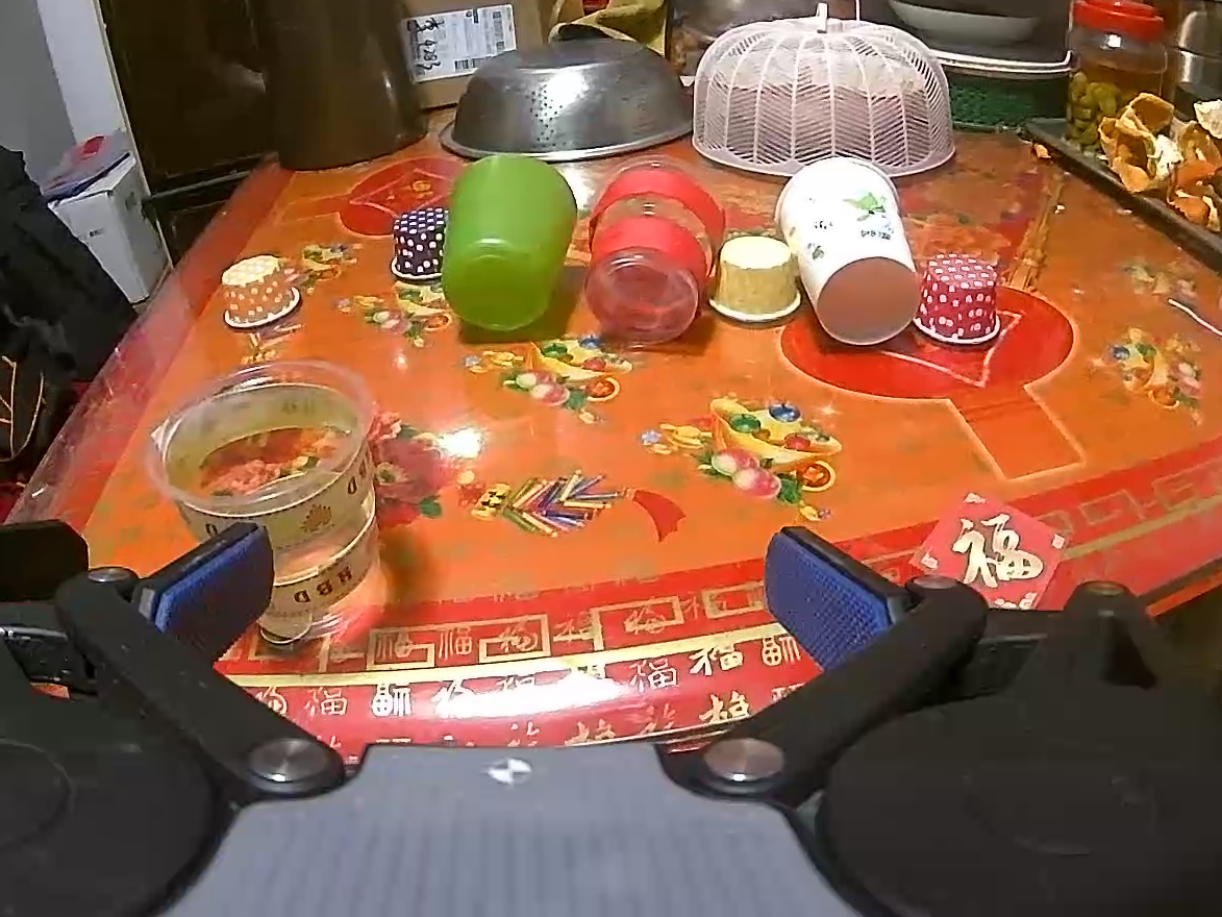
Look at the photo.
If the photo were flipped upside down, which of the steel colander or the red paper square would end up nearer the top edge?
the red paper square

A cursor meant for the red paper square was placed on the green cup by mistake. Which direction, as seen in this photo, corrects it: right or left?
right

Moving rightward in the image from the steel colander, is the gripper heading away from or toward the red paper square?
toward

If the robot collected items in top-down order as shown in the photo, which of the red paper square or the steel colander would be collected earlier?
the steel colander

